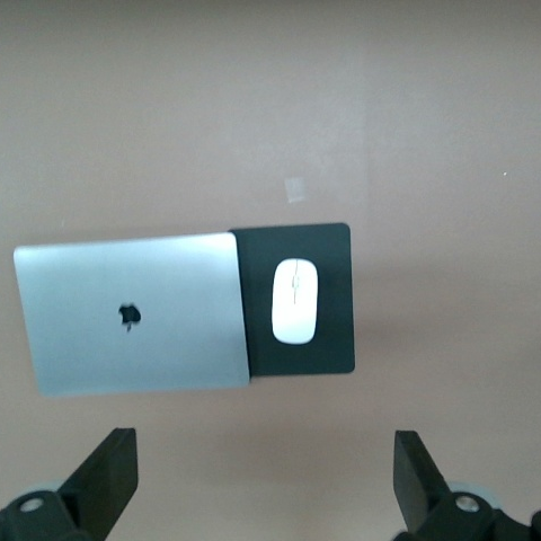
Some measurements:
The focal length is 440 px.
Are the gripper and the white mouse aligned to within 13 mm? (yes/no)

No

With 600 mm more along my pointing direction, would I still be short of the white mouse? (yes/no)

No

